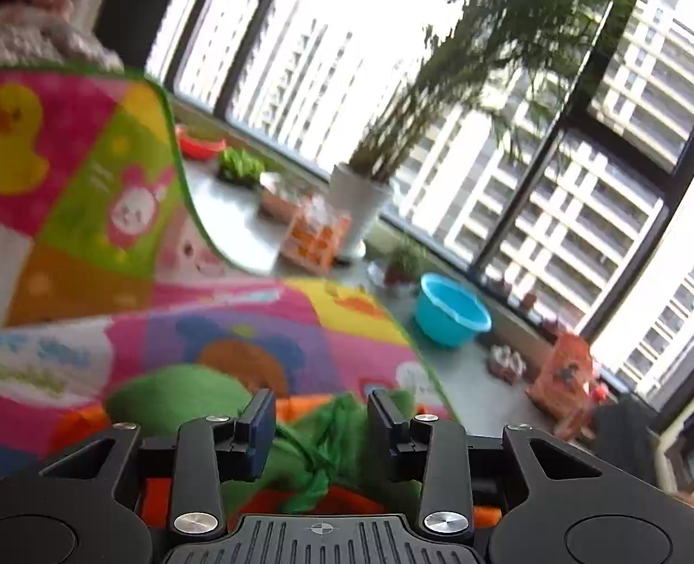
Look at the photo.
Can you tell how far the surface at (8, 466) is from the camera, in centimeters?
approx. 18.4 cm
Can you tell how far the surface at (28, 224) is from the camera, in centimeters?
approx. 40.3 cm
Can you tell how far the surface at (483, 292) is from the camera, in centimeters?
approx. 203.1 cm
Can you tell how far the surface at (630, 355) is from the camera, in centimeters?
approx. 182.9 cm
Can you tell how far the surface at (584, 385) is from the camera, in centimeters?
approx. 157.8 cm
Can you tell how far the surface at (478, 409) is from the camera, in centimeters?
approx. 153.8 cm
